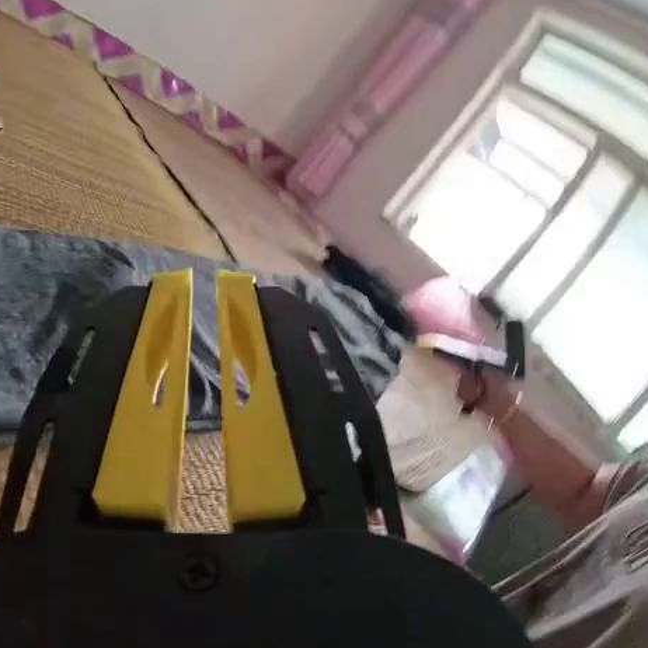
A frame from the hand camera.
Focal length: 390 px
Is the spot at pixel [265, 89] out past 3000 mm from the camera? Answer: no
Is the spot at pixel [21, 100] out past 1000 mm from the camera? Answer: no
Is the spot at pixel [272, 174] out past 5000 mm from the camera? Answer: no
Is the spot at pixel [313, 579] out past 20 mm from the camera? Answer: yes
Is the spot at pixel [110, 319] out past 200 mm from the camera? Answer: no
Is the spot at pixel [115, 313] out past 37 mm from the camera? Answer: yes
